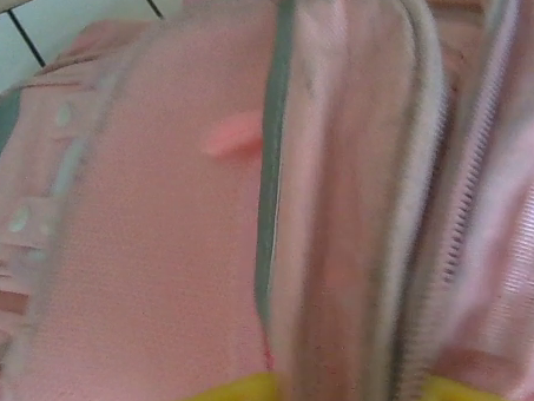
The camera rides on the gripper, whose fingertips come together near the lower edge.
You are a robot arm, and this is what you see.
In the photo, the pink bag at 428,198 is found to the right of the gripper.
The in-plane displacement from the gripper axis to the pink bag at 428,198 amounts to 0.7 inches right and 1.3 inches up.
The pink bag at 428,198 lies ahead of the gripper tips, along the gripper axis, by 0.9 inches.
